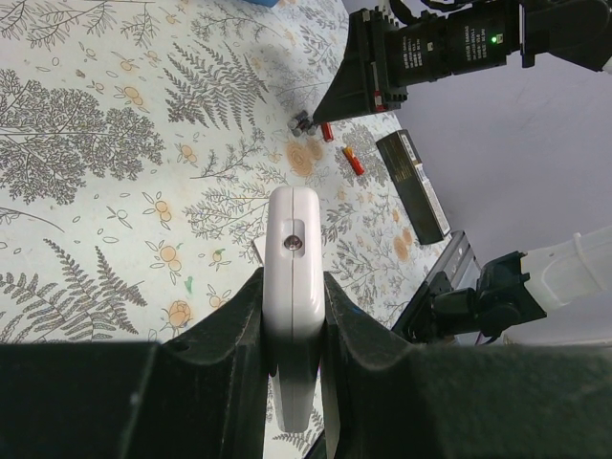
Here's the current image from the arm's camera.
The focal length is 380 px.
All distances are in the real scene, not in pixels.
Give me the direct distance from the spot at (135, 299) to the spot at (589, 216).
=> 0.749 meters
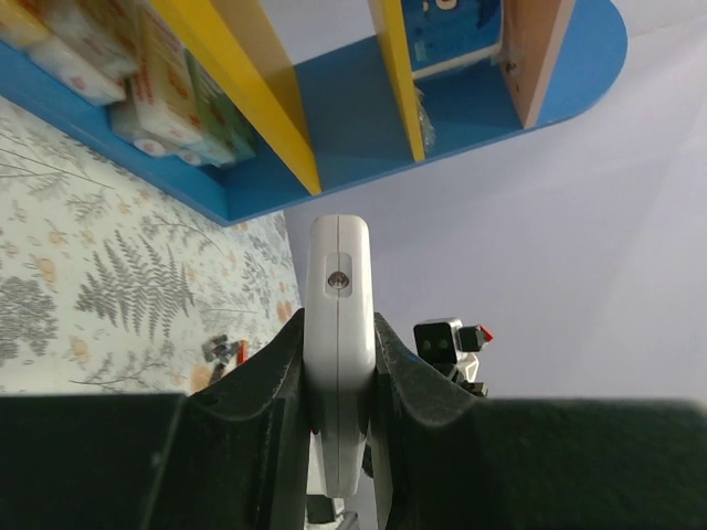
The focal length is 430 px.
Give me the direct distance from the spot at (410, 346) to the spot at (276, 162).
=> 0.425 meters
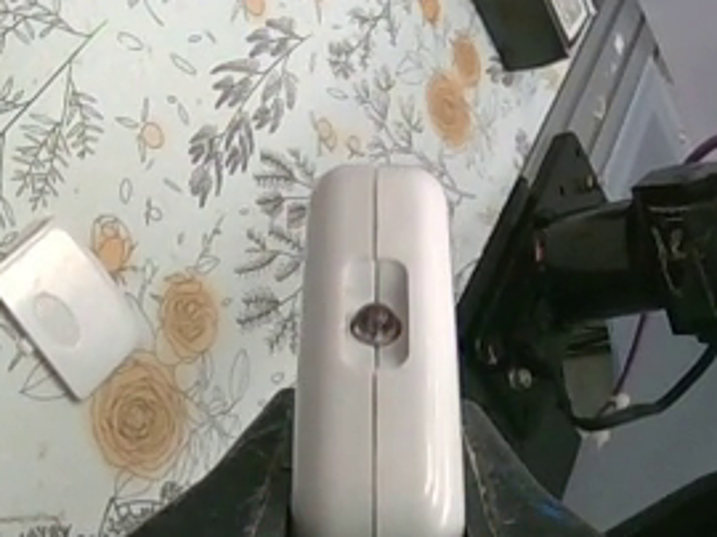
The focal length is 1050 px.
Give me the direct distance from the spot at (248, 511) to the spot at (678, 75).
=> 0.760 meters
